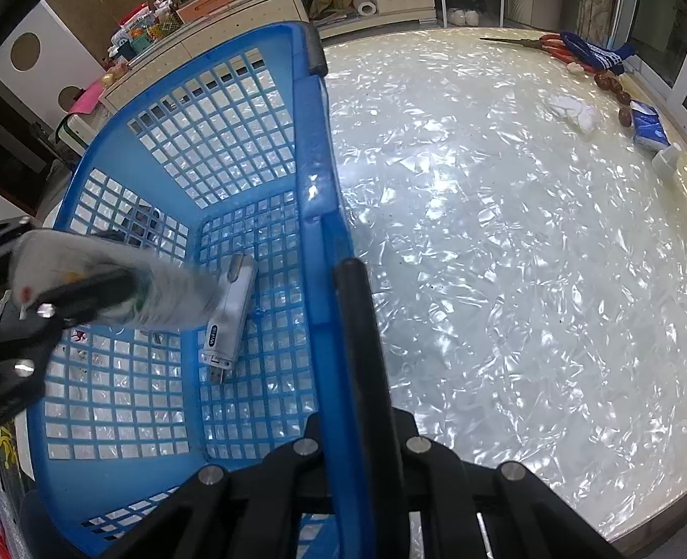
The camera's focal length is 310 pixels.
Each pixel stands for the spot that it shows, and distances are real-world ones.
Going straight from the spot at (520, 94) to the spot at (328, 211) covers 34.9 cm.
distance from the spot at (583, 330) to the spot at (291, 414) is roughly 22.6 cm
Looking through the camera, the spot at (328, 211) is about 7.6 cm away.
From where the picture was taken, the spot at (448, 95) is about 28.5 cm away.
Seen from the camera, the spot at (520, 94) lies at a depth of 26.7 cm.
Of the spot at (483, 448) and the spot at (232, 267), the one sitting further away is the spot at (232, 267).
